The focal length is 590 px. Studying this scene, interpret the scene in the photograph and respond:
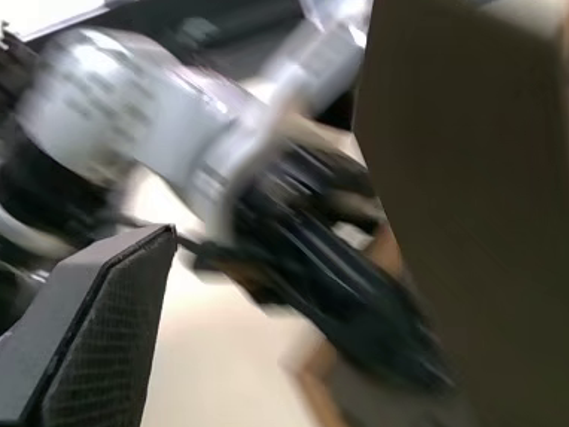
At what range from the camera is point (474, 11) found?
9.2cm

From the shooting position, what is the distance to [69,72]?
27.2 centimetres

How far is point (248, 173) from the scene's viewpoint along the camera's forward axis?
0.699 feet

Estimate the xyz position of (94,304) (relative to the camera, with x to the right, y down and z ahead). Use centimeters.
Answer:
(-2.3, 1.1, 7.2)

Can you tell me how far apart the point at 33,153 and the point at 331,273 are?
18.3 cm

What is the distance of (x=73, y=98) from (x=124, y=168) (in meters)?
0.04

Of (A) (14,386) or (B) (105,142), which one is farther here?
(B) (105,142)

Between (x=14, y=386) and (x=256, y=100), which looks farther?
(x=256, y=100)

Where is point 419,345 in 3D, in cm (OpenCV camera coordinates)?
(3.8, 3.7, 16.6)

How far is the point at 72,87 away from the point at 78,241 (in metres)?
0.09

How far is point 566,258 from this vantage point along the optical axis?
10.7 centimetres

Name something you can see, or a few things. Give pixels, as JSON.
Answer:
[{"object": "brown fold-out stand", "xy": [474, 231]}]

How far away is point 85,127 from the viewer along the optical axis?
10.72 inches

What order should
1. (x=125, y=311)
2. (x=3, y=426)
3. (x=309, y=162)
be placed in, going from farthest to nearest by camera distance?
(x=309, y=162) > (x=125, y=311) > (x=3, y=426)

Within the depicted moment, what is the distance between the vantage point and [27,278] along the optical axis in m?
0.34

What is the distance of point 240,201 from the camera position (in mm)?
215

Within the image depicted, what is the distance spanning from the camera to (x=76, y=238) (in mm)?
325
